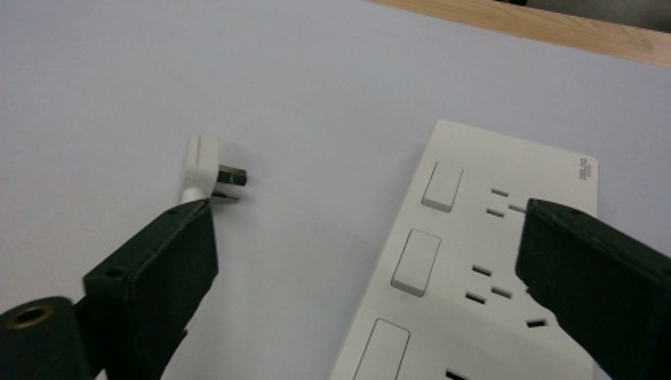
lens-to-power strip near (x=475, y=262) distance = 14.6 centimetres
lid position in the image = not in this picture
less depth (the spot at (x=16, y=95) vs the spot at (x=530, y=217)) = the spot at (x=530, y=217)
